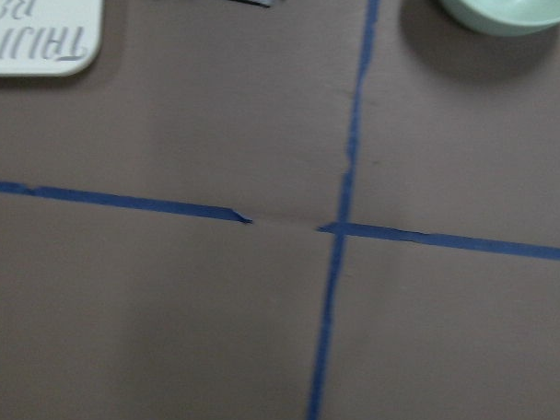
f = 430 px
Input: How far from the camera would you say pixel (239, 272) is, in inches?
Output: 13.6 in.
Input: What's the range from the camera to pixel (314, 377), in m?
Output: 0.337 m.
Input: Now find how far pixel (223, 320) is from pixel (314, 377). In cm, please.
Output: 8.5 cm.
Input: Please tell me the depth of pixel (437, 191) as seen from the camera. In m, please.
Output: 0.345 m.
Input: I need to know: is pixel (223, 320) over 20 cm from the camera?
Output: Yes.
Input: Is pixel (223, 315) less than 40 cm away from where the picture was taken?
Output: Yes.
